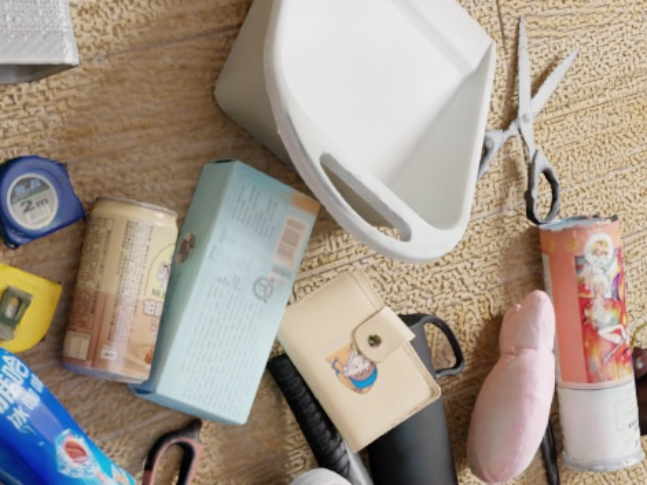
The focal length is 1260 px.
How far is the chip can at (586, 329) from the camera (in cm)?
108.6
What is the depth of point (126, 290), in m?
0.800
